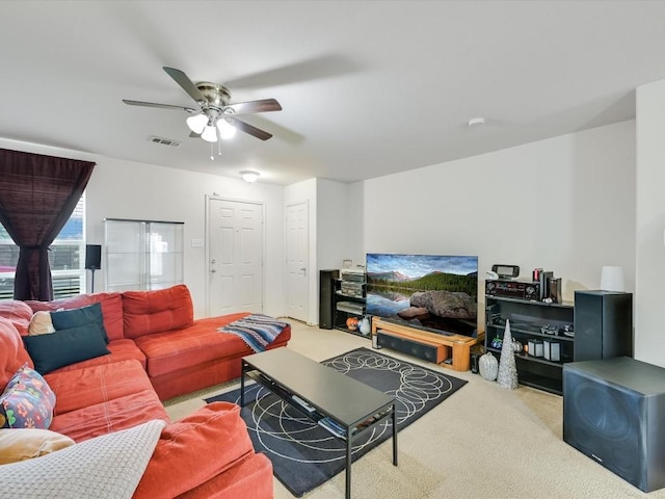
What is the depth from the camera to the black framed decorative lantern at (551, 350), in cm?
284.8
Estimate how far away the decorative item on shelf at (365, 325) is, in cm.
448.8
